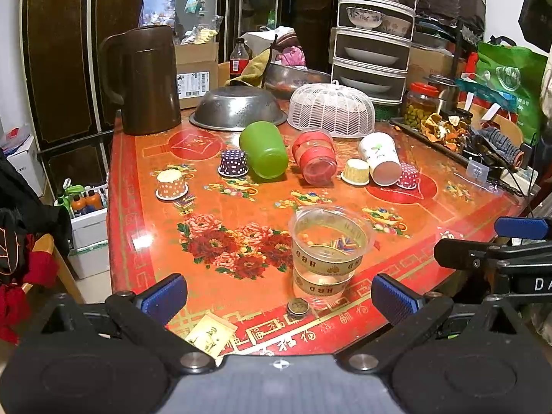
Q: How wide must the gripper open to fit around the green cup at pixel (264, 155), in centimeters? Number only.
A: 6.2
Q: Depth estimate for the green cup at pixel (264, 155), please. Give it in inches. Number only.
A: 16.6
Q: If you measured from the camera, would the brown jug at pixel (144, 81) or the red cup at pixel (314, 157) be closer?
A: red cup
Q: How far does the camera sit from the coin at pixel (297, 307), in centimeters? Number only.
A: 25.9
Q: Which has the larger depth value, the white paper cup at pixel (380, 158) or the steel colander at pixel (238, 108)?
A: steel colander
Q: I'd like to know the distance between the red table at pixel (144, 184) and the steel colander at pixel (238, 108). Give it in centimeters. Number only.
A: 31.2
